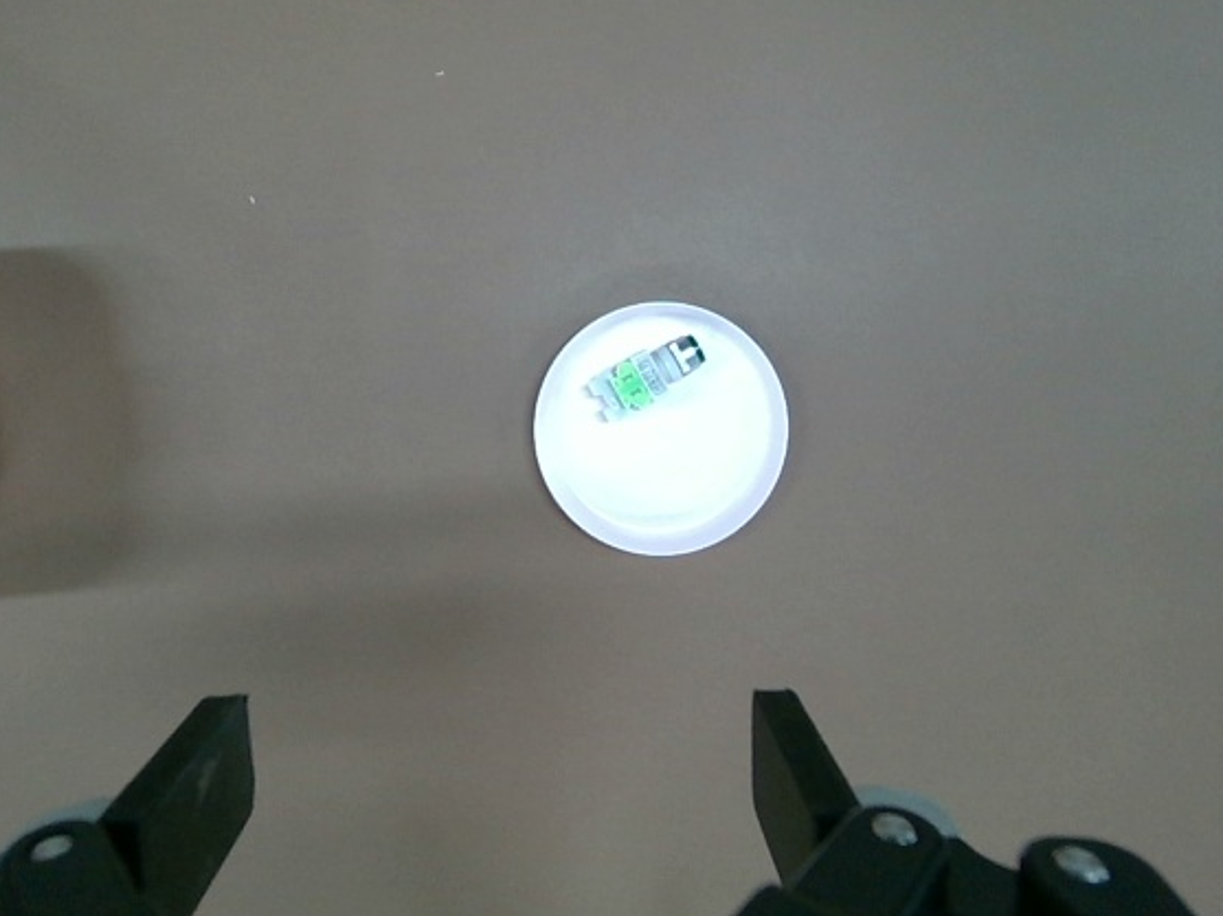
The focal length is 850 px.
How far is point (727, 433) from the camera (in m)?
0.627
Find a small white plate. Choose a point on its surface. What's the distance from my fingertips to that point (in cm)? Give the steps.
Where the fingertips would meet: at (502, 708), depth: about 16.4 cm
Small white plate: at (664, 482), depth: about 63.1 cm
Ahead = object depth - fingertip depth = 63.1 - 16.4 = 46.7 cm
Right of the fingertips: about 8.9 cm
Down from the fingertips: about 0.2 cm
Distance = sqrt(ahead^2 + right^2 + down^2) = sqrt(46.7^2 + 8.9^2 + 0.2^2) = 47.5 cm
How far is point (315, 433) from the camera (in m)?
0.633
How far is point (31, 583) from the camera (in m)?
0.638
